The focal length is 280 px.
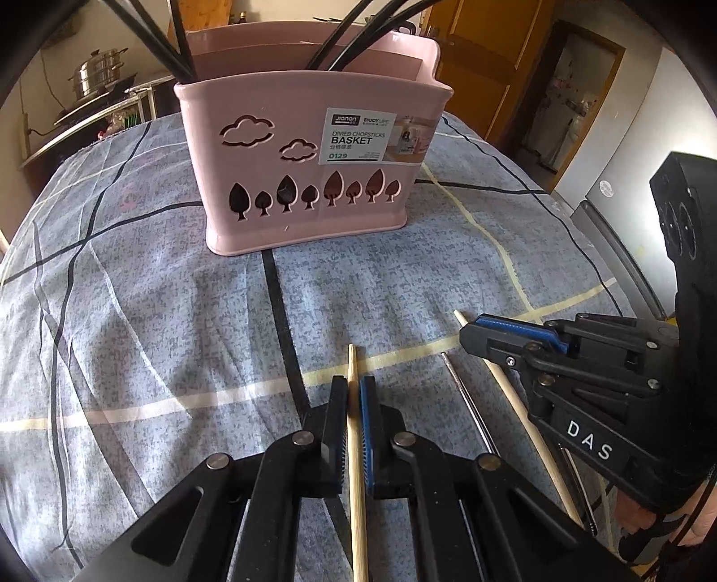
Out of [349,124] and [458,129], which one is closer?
[349,124]

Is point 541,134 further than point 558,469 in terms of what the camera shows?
Yes

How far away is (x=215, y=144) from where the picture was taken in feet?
0.328

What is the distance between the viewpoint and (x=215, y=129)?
3.65 inches

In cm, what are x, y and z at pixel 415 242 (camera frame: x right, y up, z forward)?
(4.2, 5.0, 18.7)

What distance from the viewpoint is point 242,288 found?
0.144 m

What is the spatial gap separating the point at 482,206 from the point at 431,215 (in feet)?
0.236

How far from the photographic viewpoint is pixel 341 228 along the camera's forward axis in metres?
0.177

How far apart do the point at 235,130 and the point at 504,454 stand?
0.211m

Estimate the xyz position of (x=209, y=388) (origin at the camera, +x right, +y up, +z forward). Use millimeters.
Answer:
(-69, -35, 113)

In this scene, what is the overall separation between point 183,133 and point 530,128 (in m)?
3.476

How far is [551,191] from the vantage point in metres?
2.038

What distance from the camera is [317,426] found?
8.8 cm

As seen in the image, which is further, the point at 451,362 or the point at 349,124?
the point at 451,362

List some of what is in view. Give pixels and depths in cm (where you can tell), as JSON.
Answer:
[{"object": "tabletop", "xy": [157, 314], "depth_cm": 12.5}, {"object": "wooden chopstick", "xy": [357, 448]}, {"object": "pink basket", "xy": [309, 179], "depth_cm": 14.1}]

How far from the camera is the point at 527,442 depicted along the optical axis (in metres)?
0.123

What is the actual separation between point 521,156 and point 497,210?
3.358m

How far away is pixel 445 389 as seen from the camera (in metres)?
0.134
